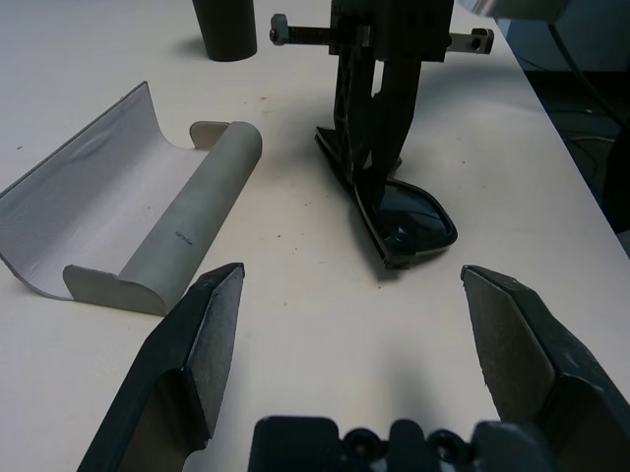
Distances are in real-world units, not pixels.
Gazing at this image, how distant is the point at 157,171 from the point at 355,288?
0.171 m

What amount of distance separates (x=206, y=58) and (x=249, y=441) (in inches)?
16.84

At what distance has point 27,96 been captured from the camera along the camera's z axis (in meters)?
0.390

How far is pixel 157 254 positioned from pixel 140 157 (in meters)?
0.117

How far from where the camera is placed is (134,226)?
0.746 ft

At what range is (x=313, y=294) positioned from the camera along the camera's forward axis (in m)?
0.189

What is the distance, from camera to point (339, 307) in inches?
7.18

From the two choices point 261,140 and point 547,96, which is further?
point 547,96

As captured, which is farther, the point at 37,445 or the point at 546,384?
the point at 37,445

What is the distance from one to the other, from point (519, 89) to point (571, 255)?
205mm

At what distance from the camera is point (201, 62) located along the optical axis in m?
0.434

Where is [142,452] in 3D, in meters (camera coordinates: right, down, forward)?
(-0.030, 0.036, 0.064)

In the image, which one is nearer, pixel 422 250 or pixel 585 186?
pixel 422 250

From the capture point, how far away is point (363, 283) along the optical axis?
0.192 metres

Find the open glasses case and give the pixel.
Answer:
[148, 212]

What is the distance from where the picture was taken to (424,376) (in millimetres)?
156

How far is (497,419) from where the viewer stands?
141 millimetres

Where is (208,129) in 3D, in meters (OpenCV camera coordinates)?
(-0.078, -0.077, 0.273)
